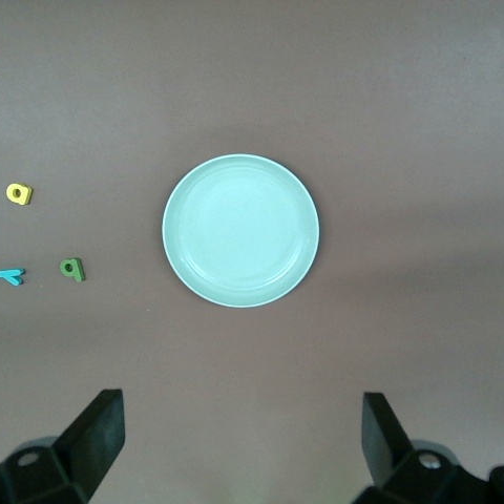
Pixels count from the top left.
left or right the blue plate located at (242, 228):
Left
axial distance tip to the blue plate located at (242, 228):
38.0 centimetres
